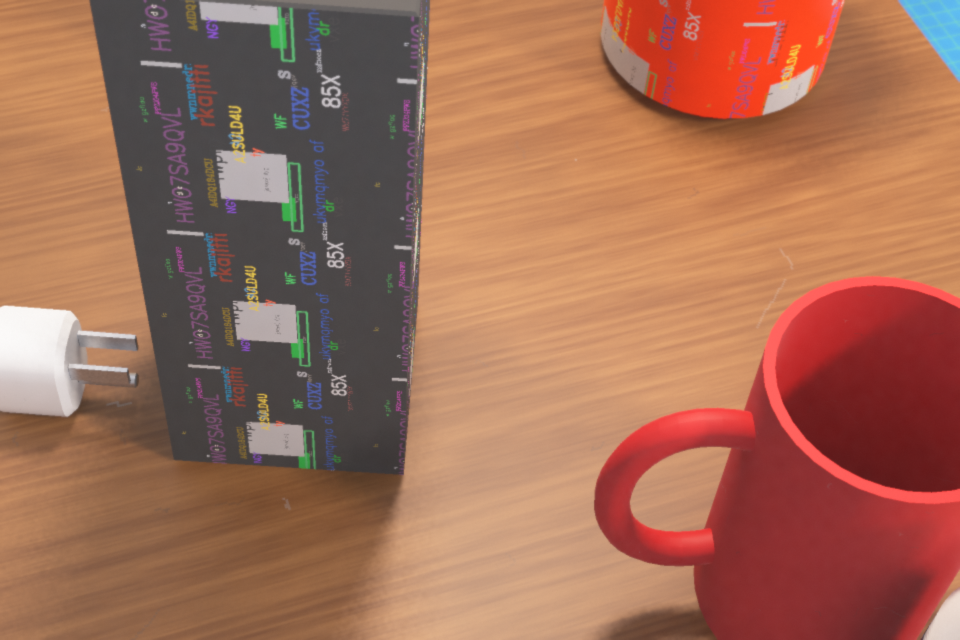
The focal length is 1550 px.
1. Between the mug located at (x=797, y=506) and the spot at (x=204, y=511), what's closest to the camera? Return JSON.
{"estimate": "mug located at (x=797, y=506)"}
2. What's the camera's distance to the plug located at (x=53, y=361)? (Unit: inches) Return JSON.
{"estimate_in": 18.2}
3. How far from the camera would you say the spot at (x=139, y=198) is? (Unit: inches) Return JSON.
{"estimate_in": 15.2}
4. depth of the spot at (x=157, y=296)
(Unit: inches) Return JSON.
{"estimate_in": 16.4}
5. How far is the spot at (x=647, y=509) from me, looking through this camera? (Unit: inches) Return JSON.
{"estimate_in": 18.9}
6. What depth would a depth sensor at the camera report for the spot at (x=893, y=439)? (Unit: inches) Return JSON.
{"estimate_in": 17.7}
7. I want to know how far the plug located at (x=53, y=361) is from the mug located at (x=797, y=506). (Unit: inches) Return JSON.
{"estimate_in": 8.8}
